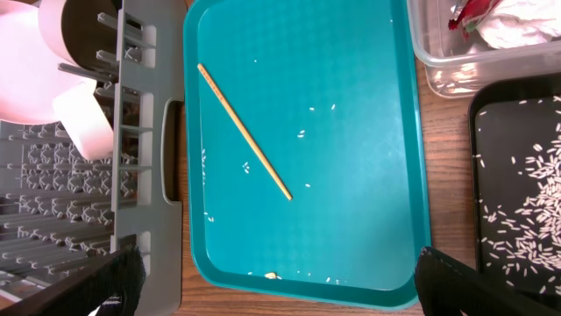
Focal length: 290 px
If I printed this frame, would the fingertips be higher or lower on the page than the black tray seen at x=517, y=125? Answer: Lower.
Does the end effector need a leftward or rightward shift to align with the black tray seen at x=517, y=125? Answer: Right.
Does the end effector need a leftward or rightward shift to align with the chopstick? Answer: Left.
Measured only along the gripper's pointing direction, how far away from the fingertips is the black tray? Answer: About 16.8 cm.
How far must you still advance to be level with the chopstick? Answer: About 34.3 cm.
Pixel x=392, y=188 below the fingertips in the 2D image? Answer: No.
